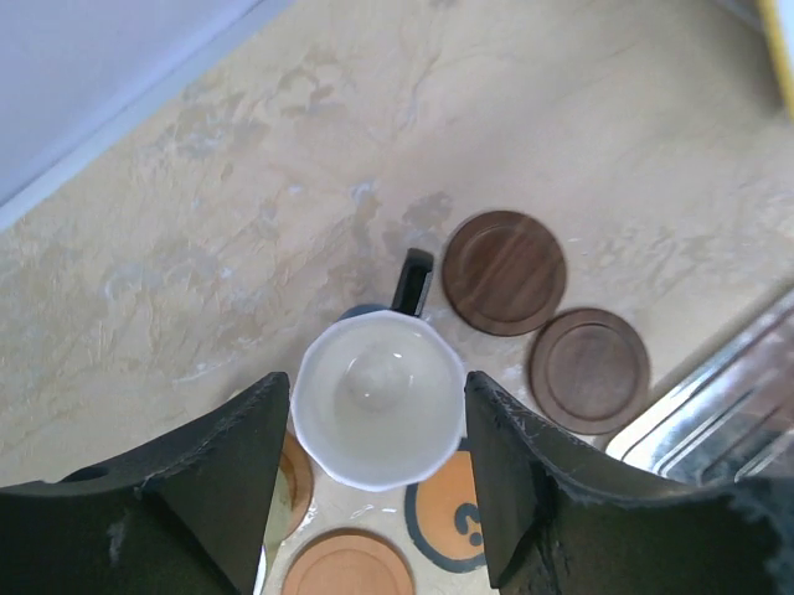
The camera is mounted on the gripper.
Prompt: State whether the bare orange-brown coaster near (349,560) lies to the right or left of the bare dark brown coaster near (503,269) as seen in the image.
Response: Left.

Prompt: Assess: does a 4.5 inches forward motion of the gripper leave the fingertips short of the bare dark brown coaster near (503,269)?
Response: Yes.

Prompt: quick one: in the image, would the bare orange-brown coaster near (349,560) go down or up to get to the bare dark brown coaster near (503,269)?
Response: Up.

